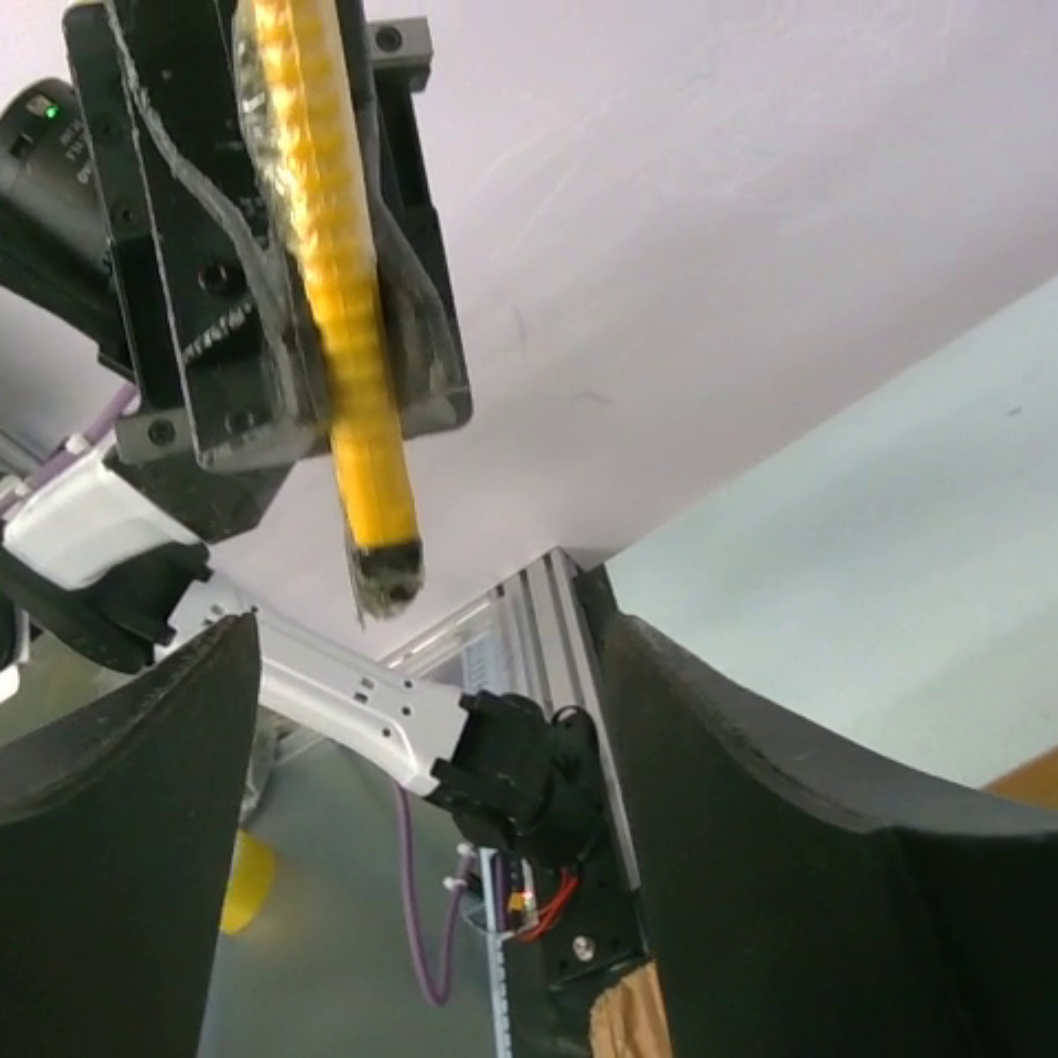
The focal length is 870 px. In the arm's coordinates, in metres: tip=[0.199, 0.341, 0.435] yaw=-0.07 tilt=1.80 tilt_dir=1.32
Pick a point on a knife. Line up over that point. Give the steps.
Knife: pixel (329, 289)
Where the gripper would land: below the image
Gap right in the image ≈ 0.027 m
Gap up in the image ≈ 0.000 m
Image right, in the arm's axes = (cos(yaw), sin(yaw)) = (cos(-0.07), sin(-0.07)) = (0.998, -0.070)
Image up, in the arm's axes = (-sin(yaw), cos(yaw)) = (0.070, 0.998)
Move = gap right · image right + gap up · image up = 0.027 · (0.998, -0.070) + 0.000 · (0.070, 0.998) = (0.027, -0.002) m
Target = tip + move = (0.199, 0.341) + (0.027, -0.002) = (0.226, 0.339) m
Length of the move = √(0.027² + (-0.002)²) = 0.027 m
Already lined up (within 0.02 m)? 0.027 ≥ 0.02, so no
